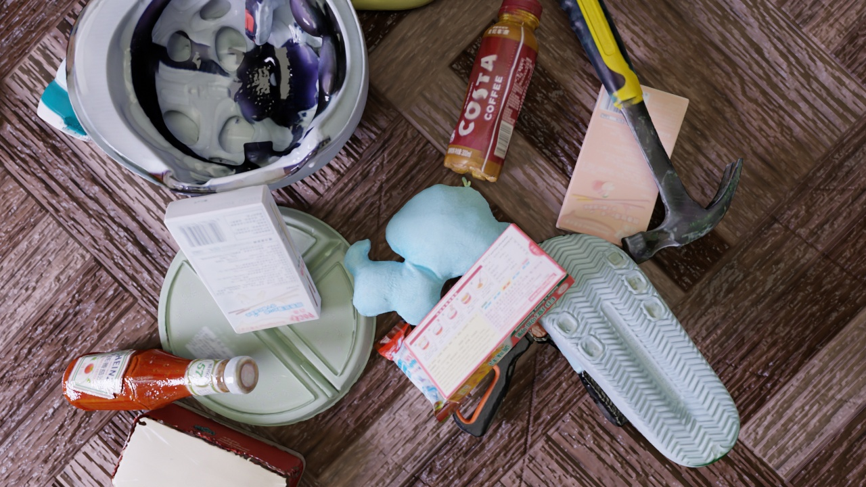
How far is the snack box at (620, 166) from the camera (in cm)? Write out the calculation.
Edge pixels: (649, 86), (600, 237)
Actual span across the view ≈ 15.6 cm
Span in pixels = √((649 - 600)² + (237 - 86)²) = 159 px
Focal length ≈ 620 px
Distance from the camera = focal length · actual span / span in pixels = 620 · 15.6 / 159 = 60.8 cm
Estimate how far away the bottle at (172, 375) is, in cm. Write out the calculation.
Edge pixels: (62, 379), (259, 379)
Actual span across the view ≈ 18.8 cm
Span in pixels = 259 - 62 = 197 px
Distance from the camera = focal length · actual span / span in pixels = 620 · 18.8 / 197 = 59.2 cm
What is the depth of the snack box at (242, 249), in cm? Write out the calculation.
Edge pixels: (210, 194), (275, 326)
Actual span across the view ≈ 13.1 cm
Span in pixels = √((275 - 210)² + (326 - 194)²) = 147 px
Distance from the camera = focal length · actual span / span in pixels = 620 · 13.1 / 147 = 55.3 cm
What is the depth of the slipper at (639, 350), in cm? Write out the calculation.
Edge pixels: (550, 239), (710, 463)
Actual span across the view ≈ 25.4 cm
Span in pixels = √((710 - 550)² + (463 - 239)²) = 275 px
Distance from the camera = focal length · actual span / span in pixels = 620 · 25.4 / 275 = 57.3 cm
